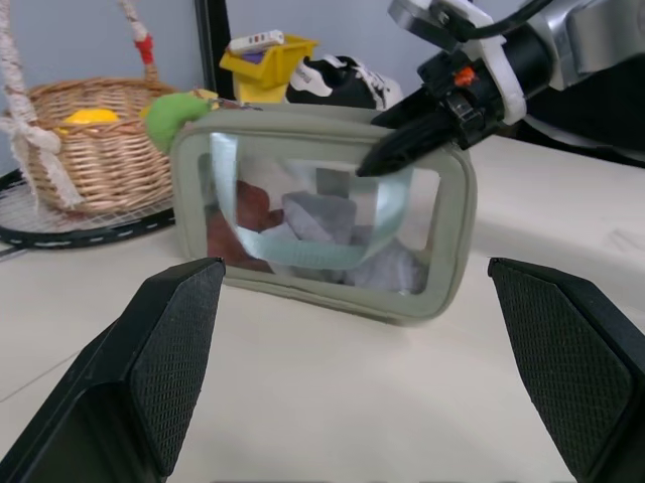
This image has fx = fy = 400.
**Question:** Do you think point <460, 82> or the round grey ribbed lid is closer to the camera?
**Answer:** not in the image

